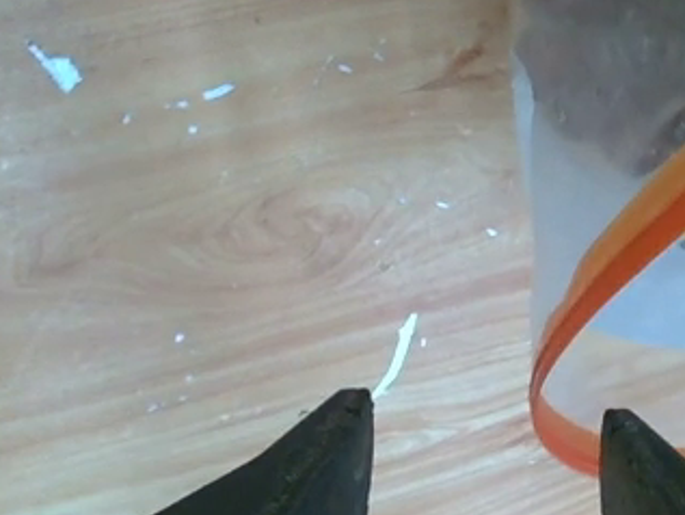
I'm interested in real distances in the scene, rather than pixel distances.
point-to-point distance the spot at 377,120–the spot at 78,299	10.6 cm
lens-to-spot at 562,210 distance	29.3 cm
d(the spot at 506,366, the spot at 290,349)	8.1 cm
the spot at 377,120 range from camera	27.1 cm
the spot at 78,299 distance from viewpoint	27.1 cm
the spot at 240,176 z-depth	26.9 cm
